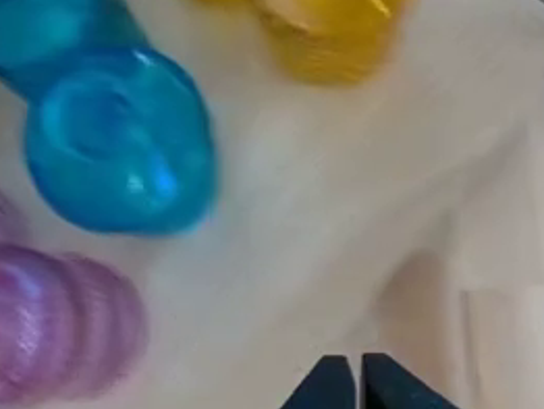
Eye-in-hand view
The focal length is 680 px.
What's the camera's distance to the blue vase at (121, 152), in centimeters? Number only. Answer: 23.2
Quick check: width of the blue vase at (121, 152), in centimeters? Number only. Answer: 6.5
